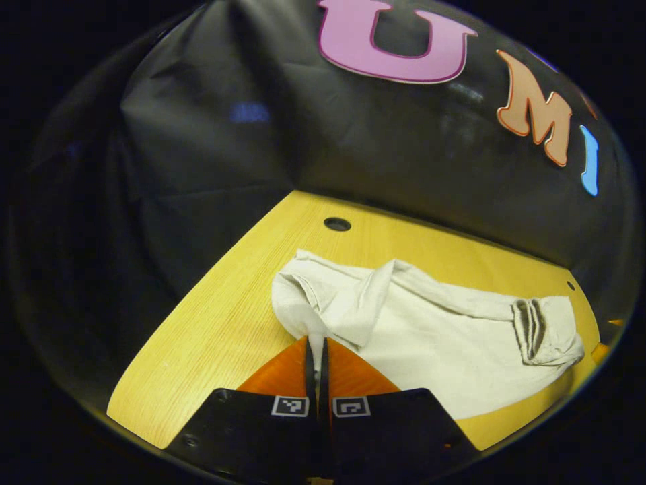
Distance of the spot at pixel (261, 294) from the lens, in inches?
Somewhere near 9.2 inches.

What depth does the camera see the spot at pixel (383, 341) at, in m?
Approximately 0.193 metres.

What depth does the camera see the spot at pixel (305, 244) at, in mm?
The spot at pixel (305, 244) sits about 335 millimetres away.

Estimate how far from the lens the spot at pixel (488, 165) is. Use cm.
Its depth is about 33.3 centimetres.

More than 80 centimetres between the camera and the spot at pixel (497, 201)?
No.

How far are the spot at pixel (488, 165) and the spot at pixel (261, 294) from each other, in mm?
507 millimetres

